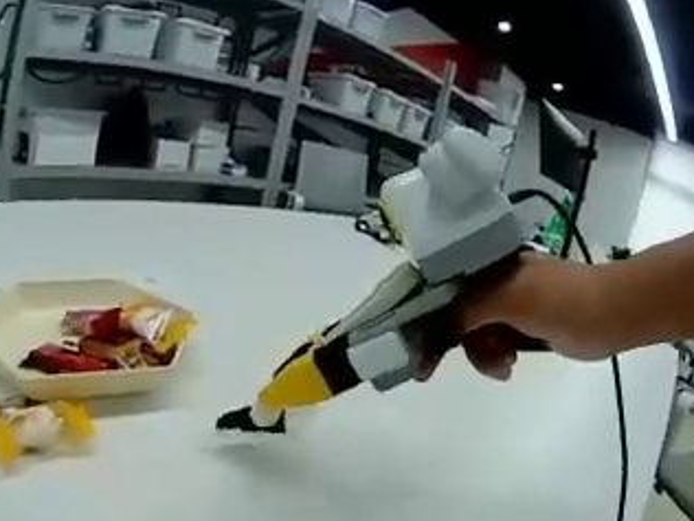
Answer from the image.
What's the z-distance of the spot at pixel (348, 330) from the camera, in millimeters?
Around 281 mm.

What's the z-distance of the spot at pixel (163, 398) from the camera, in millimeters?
Around 340 mm.

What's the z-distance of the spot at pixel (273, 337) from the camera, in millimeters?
Around 512 mm.

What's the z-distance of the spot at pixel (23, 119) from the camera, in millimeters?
Around 1893 mm.

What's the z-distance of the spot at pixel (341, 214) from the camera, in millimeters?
Around 3057 mm.

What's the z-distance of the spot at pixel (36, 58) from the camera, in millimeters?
Around 1634 mm.

